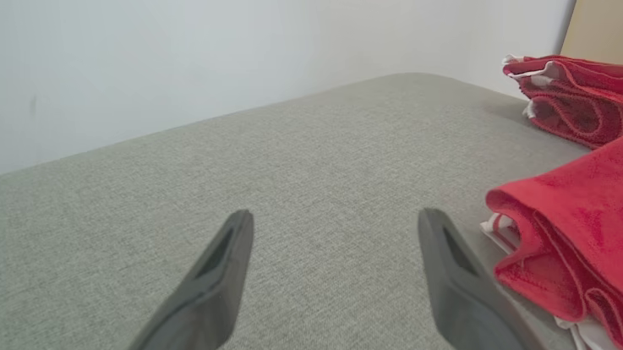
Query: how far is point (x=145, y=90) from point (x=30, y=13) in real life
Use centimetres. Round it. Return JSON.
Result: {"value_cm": 14}
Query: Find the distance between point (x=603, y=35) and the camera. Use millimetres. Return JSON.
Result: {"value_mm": 1040}
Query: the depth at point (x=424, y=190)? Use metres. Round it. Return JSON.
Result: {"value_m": 0.28}
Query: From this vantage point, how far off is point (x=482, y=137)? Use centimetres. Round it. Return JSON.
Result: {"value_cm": 36}
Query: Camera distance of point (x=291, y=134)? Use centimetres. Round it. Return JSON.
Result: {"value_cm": 36}
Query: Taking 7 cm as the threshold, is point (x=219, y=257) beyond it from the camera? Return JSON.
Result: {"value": true}
